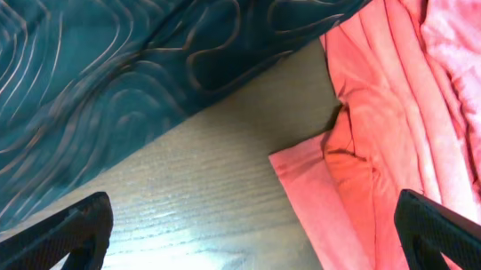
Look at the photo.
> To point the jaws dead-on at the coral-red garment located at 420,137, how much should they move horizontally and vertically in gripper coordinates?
15.5 cm right, 6.2 cm down
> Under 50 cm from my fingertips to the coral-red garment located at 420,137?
Yes
